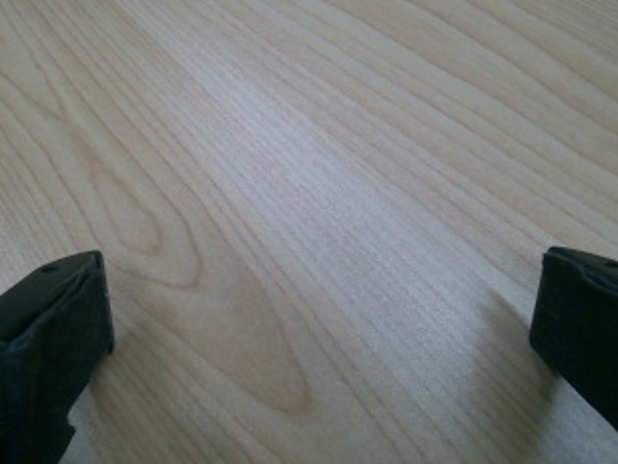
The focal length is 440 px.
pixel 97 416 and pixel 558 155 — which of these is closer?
pixel 97 416

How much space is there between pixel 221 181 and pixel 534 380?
0.086 m

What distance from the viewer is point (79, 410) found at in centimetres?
8.7

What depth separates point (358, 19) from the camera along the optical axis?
0.146 metres

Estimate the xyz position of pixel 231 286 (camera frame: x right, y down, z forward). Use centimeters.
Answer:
(-1.8, 1.3, 10.1)

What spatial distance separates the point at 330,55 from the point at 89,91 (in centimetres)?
7.4

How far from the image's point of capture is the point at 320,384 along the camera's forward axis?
9.2 centimetres

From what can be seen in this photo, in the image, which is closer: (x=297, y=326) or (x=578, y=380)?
(x=578, y=380)

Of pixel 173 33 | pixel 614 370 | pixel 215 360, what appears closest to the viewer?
pixel 614 370

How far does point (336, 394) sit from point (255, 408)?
0.055 feet

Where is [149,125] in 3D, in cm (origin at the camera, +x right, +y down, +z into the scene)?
(-4.5, -3.0, 12.1)

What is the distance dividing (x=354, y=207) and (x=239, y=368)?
0.159 feet

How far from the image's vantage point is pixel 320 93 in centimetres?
13.0

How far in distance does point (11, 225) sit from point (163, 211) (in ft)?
0.126

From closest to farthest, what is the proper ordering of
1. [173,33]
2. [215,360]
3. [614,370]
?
[614,370]
[215,360]
[173,33]

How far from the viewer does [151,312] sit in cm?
9.7

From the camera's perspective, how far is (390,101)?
130 mm

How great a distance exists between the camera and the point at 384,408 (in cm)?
9.1

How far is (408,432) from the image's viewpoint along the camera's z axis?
8.9 centimetres

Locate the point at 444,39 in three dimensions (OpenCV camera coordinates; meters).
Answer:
(0.043, -0.062, 0.143)

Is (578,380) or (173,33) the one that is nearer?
(578,380)

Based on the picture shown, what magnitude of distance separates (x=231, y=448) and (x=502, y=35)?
0.475 feet

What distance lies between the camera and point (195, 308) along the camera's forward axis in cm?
9.8
